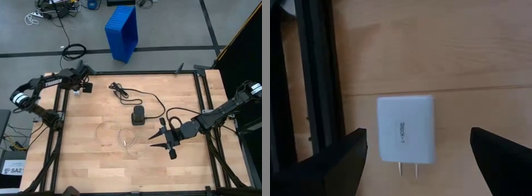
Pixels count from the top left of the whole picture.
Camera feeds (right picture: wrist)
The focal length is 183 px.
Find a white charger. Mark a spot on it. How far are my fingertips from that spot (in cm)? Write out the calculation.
Where the fingertips would meet: at (418, 135), depth ≈ 11.0 cm
White charger: at (406, 129), depth ≈ 12.2 cm
Ahead = object depth - fingertip depth = 12.2 - 11.0 = 1.2 cm
Right of the fingertips ≈ -0.7 cm
Down from the fingertips ≈ -0.1 cm
Distance = √(ahead² + right² + down²) = √(1.2² + (-0.7)² + (-0.1)²) = 1.4 cm
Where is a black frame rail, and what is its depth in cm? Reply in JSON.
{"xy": [316, 84], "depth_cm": 14.5}
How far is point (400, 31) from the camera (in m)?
0.143
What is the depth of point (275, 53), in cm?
15.9
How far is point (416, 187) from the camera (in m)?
0.151
